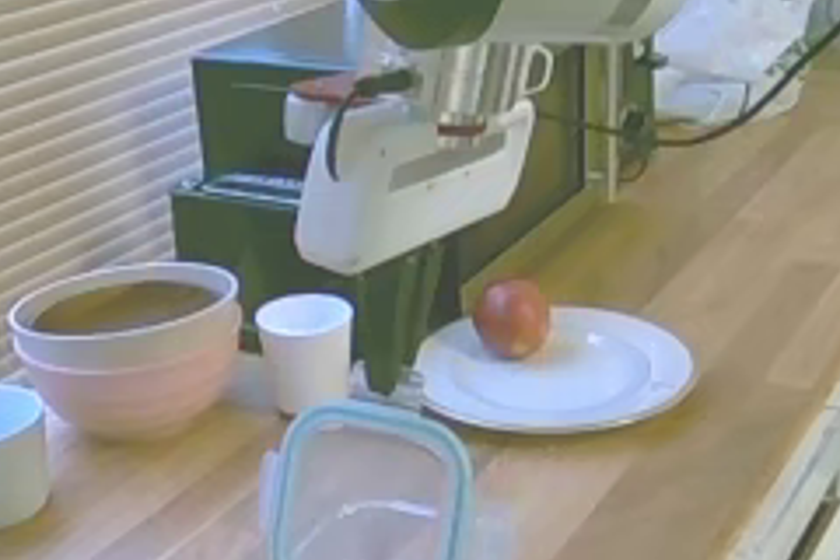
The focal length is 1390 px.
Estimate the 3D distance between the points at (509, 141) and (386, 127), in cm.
15.3
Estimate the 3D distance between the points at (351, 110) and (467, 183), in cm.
12.5
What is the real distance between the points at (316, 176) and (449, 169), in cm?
9.7
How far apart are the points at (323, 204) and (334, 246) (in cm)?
2.2
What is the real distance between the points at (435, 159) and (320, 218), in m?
0.086
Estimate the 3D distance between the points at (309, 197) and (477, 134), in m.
0.107
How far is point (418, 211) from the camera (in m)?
0.743
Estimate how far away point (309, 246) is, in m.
0.706
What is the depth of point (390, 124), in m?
0.690
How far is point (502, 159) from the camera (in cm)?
81.4
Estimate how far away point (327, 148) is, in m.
0.680
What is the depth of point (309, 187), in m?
0.697
